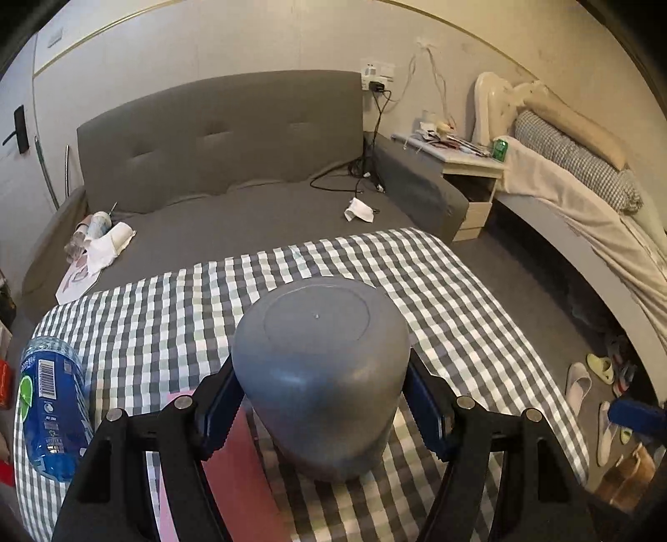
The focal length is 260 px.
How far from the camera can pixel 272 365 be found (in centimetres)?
7.2

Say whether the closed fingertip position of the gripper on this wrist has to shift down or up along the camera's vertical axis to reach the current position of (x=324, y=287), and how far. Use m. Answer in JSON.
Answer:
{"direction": "up", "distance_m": 0.034}

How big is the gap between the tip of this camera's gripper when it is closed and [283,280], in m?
0.131

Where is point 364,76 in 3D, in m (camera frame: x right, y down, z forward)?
(0.167, -0.879, 0.807)

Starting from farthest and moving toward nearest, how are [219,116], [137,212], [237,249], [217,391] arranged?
[137,212] → [219,116] → [237,249] → [217,391]

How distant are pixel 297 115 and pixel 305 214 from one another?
0.423 metres

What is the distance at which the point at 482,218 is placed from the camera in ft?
3.816

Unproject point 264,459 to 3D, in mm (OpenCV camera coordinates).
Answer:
(-38, 112, 134)

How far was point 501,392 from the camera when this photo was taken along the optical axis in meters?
0.165

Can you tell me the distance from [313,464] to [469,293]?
0.231 metres

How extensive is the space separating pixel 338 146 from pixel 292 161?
0.634ft

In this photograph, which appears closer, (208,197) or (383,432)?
(383,432)

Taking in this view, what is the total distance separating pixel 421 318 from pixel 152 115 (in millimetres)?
1022

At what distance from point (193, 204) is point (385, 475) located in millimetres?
934

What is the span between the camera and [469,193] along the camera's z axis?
47.19 inches

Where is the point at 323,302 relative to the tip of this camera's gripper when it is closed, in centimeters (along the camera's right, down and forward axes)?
(0.0, -2.8, -3.9)

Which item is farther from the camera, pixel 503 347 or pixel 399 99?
pixel 399 99

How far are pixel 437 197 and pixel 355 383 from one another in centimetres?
72.0

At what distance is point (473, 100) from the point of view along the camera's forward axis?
1.005 m

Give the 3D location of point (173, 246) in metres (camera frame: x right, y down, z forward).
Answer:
(-0.425, -0.109, 0.630)

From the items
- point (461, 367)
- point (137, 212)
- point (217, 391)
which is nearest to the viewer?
point (217, 391)

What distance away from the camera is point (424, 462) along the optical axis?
0.133 meters

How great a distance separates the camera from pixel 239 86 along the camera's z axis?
0.670 meters

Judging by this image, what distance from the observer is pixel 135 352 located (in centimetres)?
18.1

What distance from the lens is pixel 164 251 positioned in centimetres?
61.4

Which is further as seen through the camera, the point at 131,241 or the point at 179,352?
the point at 131,241

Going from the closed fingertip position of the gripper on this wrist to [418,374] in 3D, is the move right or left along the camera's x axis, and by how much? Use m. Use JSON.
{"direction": "right", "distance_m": 0.036}
